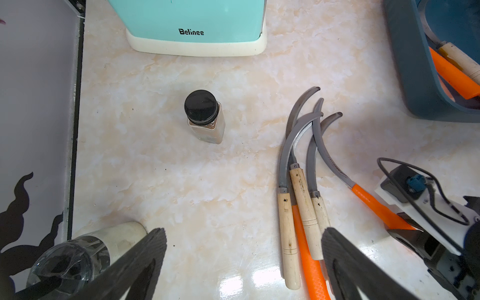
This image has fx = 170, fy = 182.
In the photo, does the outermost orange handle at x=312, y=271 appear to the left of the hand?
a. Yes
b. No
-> b. No
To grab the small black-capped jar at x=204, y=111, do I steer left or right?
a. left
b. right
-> a. left
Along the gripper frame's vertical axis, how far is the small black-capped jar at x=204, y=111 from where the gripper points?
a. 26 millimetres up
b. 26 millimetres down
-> a. 26 millimetres up
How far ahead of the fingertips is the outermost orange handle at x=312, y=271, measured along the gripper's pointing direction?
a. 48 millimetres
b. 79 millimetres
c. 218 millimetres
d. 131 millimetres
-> b. 79 millimetres
